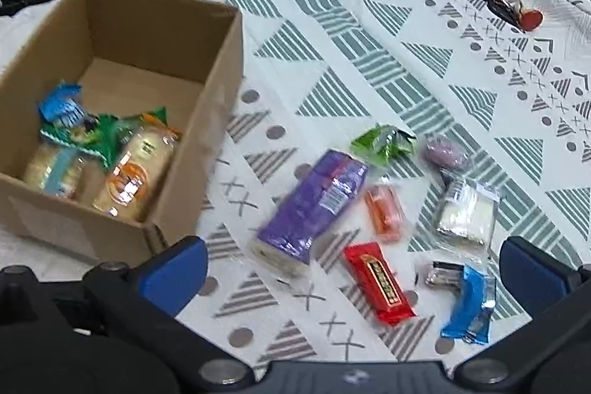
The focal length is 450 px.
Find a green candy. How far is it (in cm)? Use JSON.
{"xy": [383, 144], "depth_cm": 41.0}
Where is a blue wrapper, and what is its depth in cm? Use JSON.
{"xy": [469, 303], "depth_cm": 32.6}
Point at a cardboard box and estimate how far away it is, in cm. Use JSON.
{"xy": [191, 147], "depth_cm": 27.4}
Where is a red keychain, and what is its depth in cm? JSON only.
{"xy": [503, 5], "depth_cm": 69.5}
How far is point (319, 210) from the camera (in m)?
0.341
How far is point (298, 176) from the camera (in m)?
0.387
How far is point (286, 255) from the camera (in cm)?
31.7
